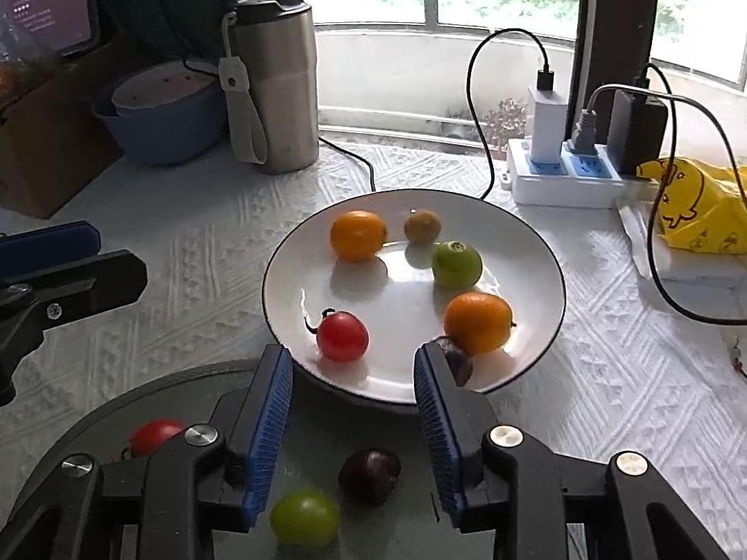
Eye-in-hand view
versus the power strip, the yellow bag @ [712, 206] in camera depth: closer
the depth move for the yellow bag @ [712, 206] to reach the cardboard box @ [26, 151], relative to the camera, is farther
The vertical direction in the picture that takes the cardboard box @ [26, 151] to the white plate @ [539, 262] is down.
